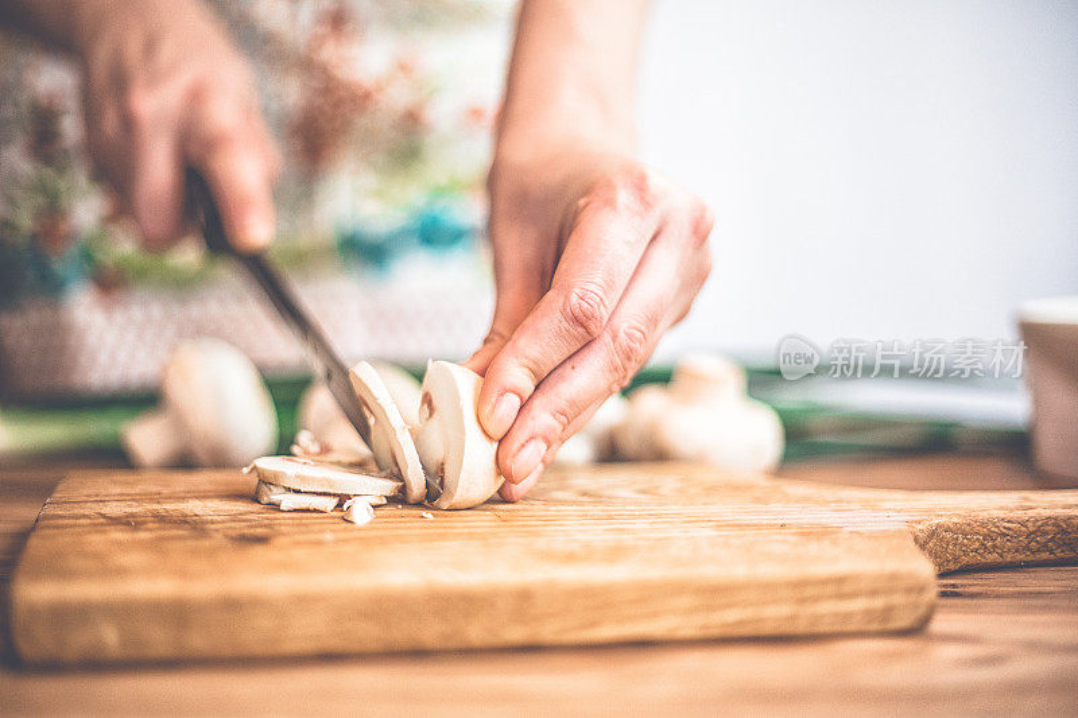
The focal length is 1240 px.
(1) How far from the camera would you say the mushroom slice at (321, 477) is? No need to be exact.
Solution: It's roughly 36 cm from the lens.
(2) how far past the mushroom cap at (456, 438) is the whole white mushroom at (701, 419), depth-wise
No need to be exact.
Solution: It's 13 cm deeper.
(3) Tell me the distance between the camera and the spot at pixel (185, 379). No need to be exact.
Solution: Approximately 47 cm.
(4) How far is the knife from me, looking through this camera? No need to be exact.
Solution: Roughly 46 cm.
